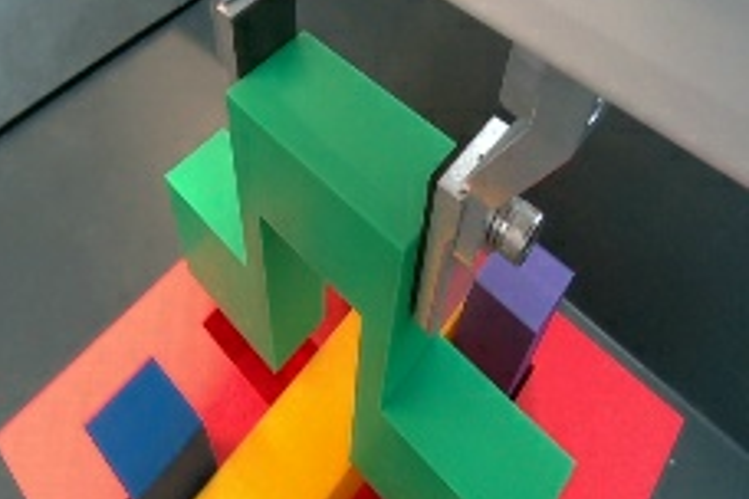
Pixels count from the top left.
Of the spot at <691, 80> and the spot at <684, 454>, the spot at <684, 454> is lower.
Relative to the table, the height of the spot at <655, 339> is 0.017 meters.
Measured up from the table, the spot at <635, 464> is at 0.054 meters.
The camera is 0.272 meters above the table.
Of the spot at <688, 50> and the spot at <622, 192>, the spot at <688, 50> is higher.
